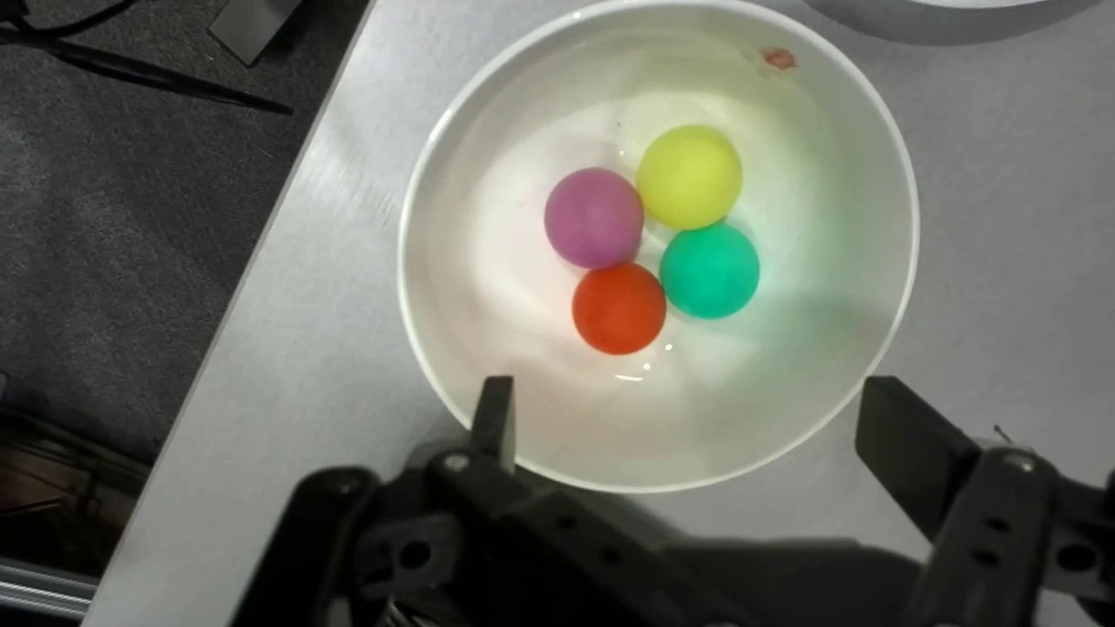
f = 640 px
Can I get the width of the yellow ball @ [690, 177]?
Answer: About 42 mm
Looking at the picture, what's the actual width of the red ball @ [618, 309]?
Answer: About 42 mm
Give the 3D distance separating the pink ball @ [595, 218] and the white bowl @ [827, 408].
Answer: About 116 mm
